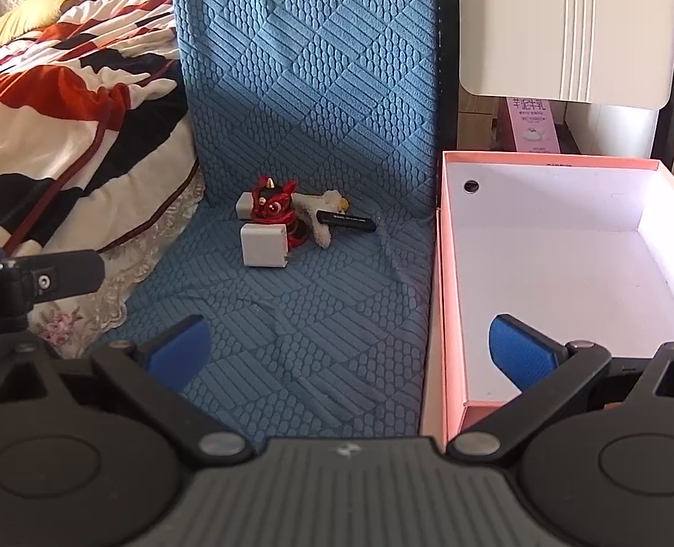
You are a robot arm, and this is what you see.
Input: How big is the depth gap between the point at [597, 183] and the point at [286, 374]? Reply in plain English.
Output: The point at [597, 183] is 0.07 metres farther back.
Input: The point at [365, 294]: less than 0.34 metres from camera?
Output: No.
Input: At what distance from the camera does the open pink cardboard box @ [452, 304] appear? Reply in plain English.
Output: Approximately 0.32 metres.
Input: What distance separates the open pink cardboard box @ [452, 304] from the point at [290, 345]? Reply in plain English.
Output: It's about 0.18 metres.
